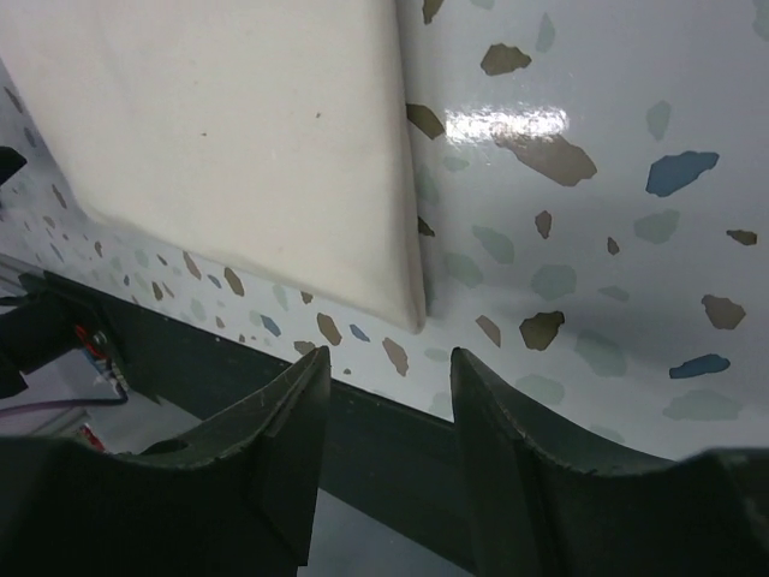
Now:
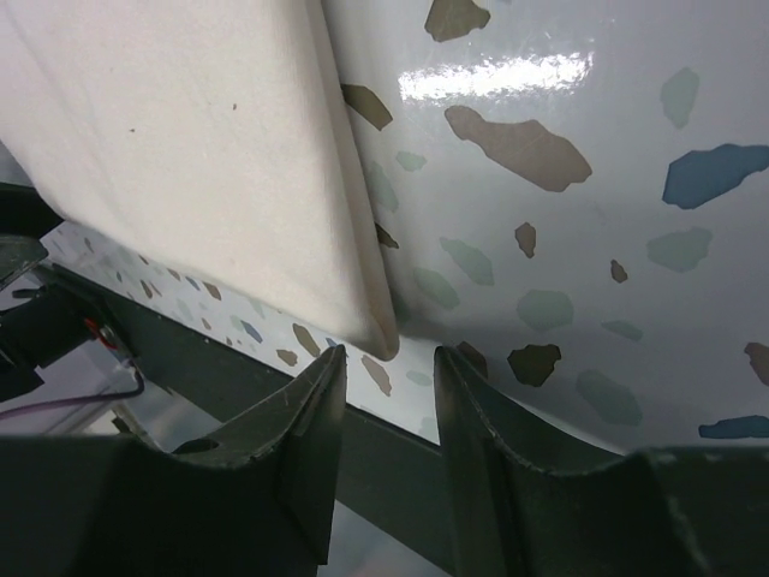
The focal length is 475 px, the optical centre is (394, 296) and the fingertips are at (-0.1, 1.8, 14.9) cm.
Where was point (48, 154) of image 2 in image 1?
[97, 159]
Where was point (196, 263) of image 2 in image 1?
[242, 253]
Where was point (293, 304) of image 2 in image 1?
[337, 287]
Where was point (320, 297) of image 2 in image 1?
[364, 279]
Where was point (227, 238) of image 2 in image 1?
[280, 228]
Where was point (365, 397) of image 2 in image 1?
[380, 379]
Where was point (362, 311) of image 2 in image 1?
[403, 286]
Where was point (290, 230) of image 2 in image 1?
[347, 218]
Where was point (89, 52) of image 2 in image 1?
[174, 69]
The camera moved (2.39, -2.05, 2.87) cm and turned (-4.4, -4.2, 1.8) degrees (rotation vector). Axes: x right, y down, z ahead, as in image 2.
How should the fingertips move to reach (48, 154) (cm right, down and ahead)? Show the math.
In image 1: (97, 159)
Lens distortion: small
With the camera's turn undone = (97, 159) rotated by (4.4, 4.2, -1.8) degrees = (132, 134)
Disparity in x = 132 − 48 = 84 px
Pixels from centre = 132 − 394 = -262 px
Depth = (focal length × move right − pixels from centre × move ahead) ÷ disparity = (475 × 2.39 − (-262) × 2.87) ÷ 84 = (1135.25 − (-751.94)) ÷ 84 = 1887.19 ÷ 84 = 22.5 cm
Right of the camera ≈ -16.7 cm
Down from the camera ≈ -6.8 cm
Offset = (right, down, depth) − fingertips = (-16.7, -6.8, 22.5) − (-0.1, 1.8, 14.9) = (-16.6, -8.6, 7.6) cm
Between the fingers? no
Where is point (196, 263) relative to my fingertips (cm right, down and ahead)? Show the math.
In image 1: (242, 253)
Lens distortion: small
With the camera's turn undone = (242, 253) rotated by (4.4, 4.2, -1.8) degrees = (277, 221)
Disparity in x = 277 − 196 = 81 px
Pixels from centre = 277 − 394 = -117 px
Depth = (focal length × move right − pixels from centre × move ahead) ÷ disparity = (475 × 2.39 − (-117) × 2.87) ÷ 81 = (1135.25 − (-335.79)) ÷ 81 = 1471.04 ÷ 81 = 18.2 cm
Right of the camera = (x − centre x) × depth ÷ focal length = (196 − 394) × 18.2 ÷ 475 = -7.6 cm
Down from the camera = (y − centre y) × depth ÷ focal length = (263 − 296) × 18.2 ÷ 475 = -1.3 cm
Offset = (right, down, depth) − fingertips = (-7.6, -1.3, 18.2) − (-0.1, 1.8, 14.9) = (-7.5, -3.1, 3.3) cm
Between the fingers? no
